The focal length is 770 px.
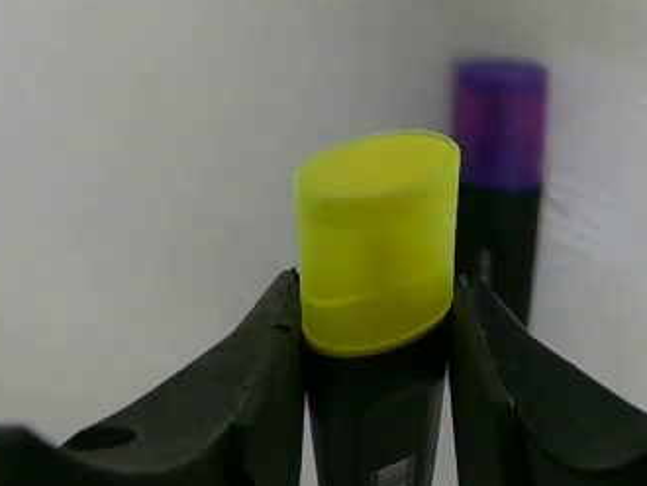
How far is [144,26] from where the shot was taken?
0.802 feet

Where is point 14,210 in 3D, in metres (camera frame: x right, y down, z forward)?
(-0.115, -0.013, 0.300)

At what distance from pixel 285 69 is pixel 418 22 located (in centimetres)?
4.5

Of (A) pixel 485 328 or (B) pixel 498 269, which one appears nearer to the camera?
(A) pixel 485 328

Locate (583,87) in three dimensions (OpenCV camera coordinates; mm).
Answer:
(70, -42, 200)

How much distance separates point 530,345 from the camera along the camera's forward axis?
103 millimetres

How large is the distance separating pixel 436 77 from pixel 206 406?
150 millimetres

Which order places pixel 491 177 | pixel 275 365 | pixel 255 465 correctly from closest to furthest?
pixel 255 465, pixel 275 365, pixel 491 177

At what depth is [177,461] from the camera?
0.07m

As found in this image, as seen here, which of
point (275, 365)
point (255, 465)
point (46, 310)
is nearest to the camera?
point (255, 465)

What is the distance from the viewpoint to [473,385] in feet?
0.30

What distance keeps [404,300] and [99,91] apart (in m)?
0.18

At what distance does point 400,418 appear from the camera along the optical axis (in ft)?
0.44

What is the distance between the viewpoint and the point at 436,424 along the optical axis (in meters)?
0.14

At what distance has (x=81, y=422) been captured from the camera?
1.106 ft

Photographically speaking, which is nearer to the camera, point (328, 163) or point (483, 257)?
point (328, 163)

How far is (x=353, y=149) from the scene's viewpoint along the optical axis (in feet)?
0.39

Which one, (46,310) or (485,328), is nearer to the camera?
(485,328)

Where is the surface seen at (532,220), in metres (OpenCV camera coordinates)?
(0.059, -0.006, 0.214)

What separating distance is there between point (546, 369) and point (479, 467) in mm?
14

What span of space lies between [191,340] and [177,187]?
2.40 inches

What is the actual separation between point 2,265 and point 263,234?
0.12m

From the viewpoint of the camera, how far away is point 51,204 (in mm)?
291
